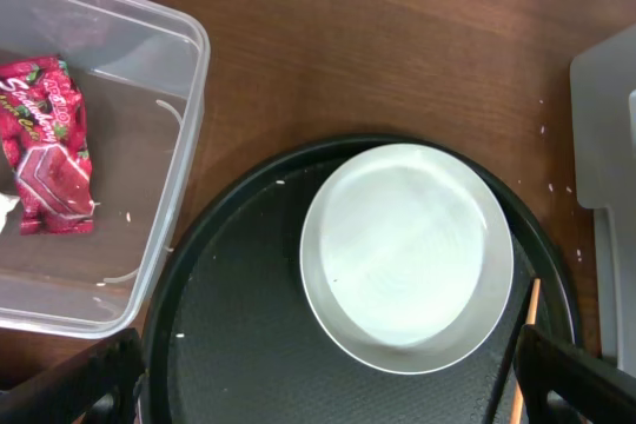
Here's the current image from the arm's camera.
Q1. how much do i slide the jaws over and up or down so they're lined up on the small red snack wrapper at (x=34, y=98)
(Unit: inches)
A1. Left: 8.5 inches, up: 1.0 inches

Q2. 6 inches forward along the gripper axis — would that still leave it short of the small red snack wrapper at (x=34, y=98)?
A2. Yes

